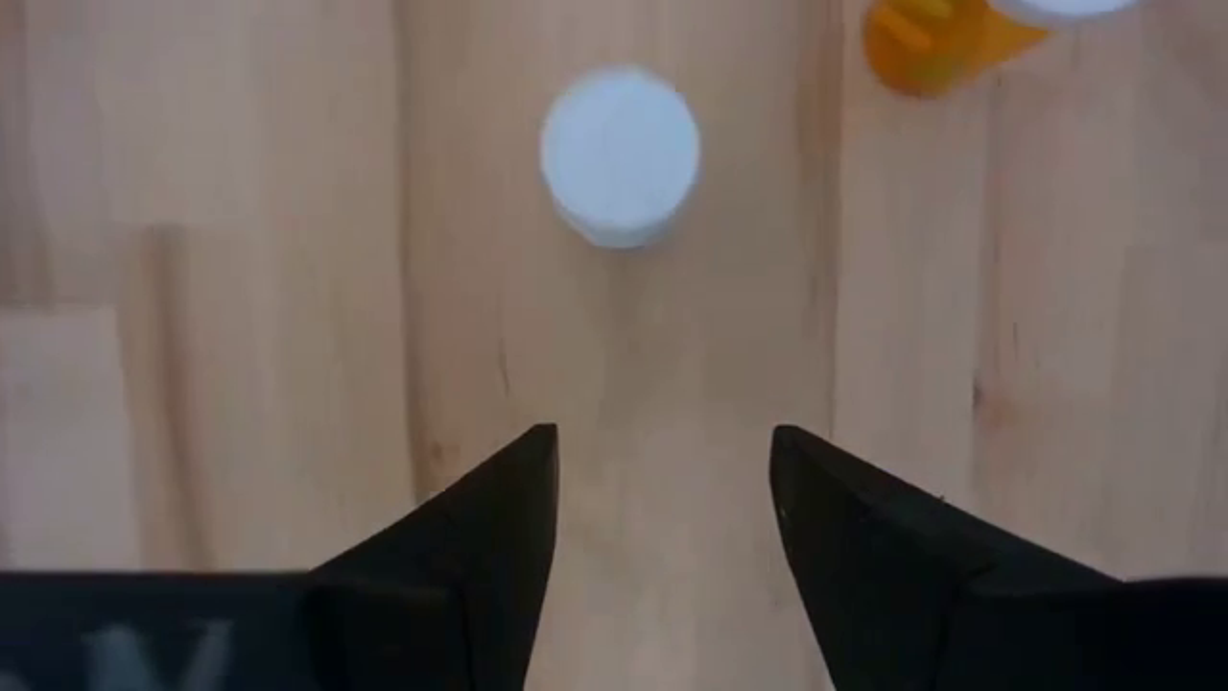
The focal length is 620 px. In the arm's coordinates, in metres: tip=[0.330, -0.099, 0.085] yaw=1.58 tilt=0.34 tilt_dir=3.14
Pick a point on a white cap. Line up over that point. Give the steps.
White cap: pixel (620, 133)
Spot straight below the gripper: (649, 405)
Error right in the image ≈ -0.009 m
Error up in the image ≈ 0.065 m
Image right, in the arm's axes = (cos(yaw), sin(yaw)) = (cos(1.58), sin(1.58)) = (-0.009, 1.000)
Image up, in the arm's axes = (-sin(yaw), cos(yaw)) = (-1.000, -0.009)
Move = error right · image right + error up · image up = -0.009 · (-0.009, 1.000) + 0.065 · (-1.000, -0.009) = (-0.065, -0.010) m
Goal = tip + move = (0.330, -0.099) + (-0.065, -0.010) = (0.265, -0.109) m
Distance to move = √((-0.065)² + (-0.010)²) = 0.066 m
Lined up to begin with (within 0.02 m)? 0.066 ≥ 0.02, so no
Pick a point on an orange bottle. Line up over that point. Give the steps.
Orange bottle: pixel (935, 39)
Spot straight below the gripper: (649, 405)
Error right in the image ≈ 0.074 m
Error up in the image ≈ 0.100 m
Image right, in the arm's axes = (cos(yaw), sin(yaw)) = (cos(1.58), sin(1.58)) = (-0.009, 1.000)
Image up, in the arm's axes = (-sin(yaw), cos(yaw)) = (-1.000, -0.009)
Move = error right · image right + error up · image up = 0.074 · (-0.009, 1.000) + 0.100 · (-1.000, -0.009) = (-0.101, 0.073) m
Goal = tip + move = (0.330, -0.099) + (-0.101, 0.073) = (0.229, -0.026) m
Distance to move = √((-0.101)² + 0.073²) = 0.125 m
Lined up to begin with (within 0.02 m)? 0.125 ≥ 0.02, so no
